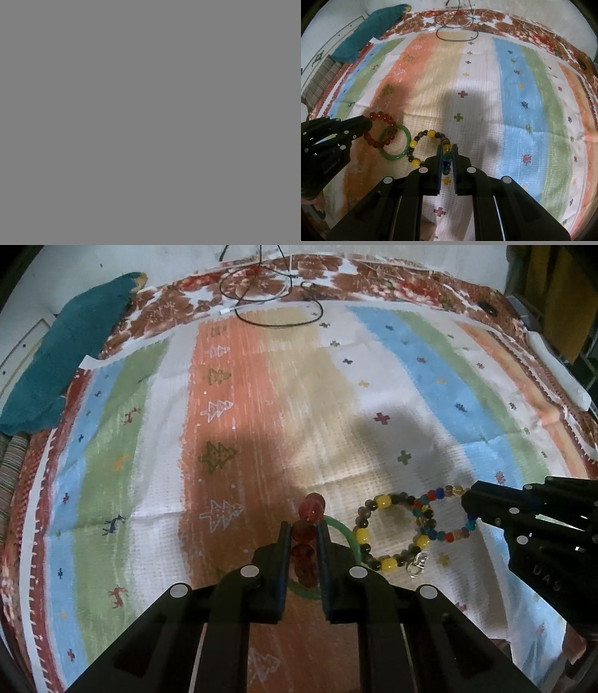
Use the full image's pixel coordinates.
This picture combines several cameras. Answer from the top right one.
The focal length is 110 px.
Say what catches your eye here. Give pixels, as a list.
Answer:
- multicolour bead bracelet [446,156]

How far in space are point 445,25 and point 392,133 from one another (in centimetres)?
53.4

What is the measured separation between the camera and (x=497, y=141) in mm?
180

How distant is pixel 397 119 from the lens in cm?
21.9

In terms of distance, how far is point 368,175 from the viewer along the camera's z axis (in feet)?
0.541

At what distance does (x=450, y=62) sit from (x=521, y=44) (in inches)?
13.82

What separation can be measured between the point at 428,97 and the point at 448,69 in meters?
0.098

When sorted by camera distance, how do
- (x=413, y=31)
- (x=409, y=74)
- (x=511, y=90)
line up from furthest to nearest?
(x=413, y=31) > (x=409, y=74) > (x=511, y=90)

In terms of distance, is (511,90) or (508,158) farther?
(511,90)

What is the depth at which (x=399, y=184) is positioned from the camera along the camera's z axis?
0.066m

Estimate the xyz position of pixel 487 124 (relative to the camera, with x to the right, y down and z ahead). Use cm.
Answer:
(6.8, 0.6, 19.4)

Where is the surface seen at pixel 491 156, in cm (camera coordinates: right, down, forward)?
(6.8, 5.7, 17.2)

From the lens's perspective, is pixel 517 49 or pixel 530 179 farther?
pixel 517 49

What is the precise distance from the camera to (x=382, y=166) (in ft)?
0.580

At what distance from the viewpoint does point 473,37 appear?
0.342 meters

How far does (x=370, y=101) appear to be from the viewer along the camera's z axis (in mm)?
244

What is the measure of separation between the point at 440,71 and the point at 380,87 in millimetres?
171

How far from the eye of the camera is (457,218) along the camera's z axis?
0.133 m
